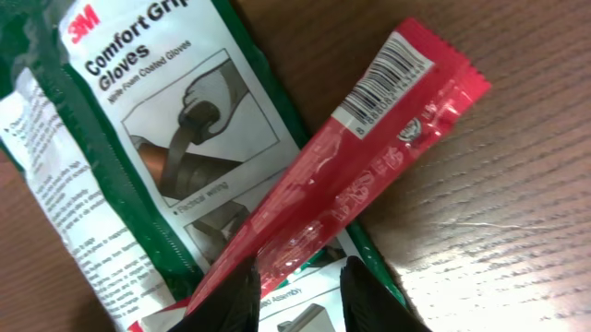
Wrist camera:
**Question:** Suppose the robot picks up the red packet at (419, 87), then the green packet at (152, 134). Which way does its hand move between the picks, right or left?
**Answer:** left

**Question:** If something is placed just right of the red packet at (419, 87) in the picture, is it on the side of the red packet at (419, 87) that faces the green packet at (152, 134)?
**Answer:** no

